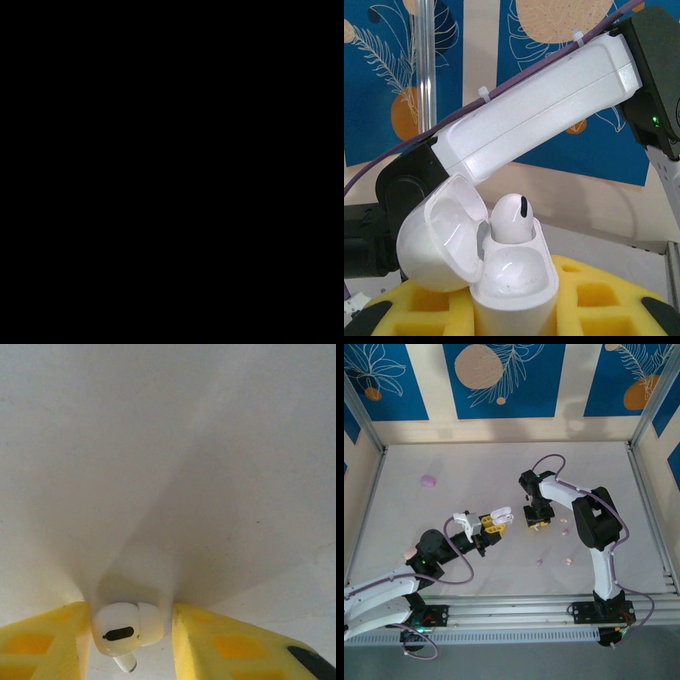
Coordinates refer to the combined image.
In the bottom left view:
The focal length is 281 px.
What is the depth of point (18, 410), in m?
0.061
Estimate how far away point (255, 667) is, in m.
0.057
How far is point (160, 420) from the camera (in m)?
0.061
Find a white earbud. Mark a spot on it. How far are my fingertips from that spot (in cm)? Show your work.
Where the fingertips would meet: pixel (131, 615), depth ~ 9.4 cm
White earbud: pixel (120, 629), depth ~ 8.3 cm
Forward = object depth - fingertip depth = 8.3 - 9.4 = -1.1 cm
Right of the fingertips ~ -0.3 cm
Down from the fingertips ~ 0.0 cm
Straight-line distance = sqrt(forward**2 + right**2 + down**2) = sqrt((-1.1)**2 + (-0.3)**2 + 0.0**2) = 1.1 cm
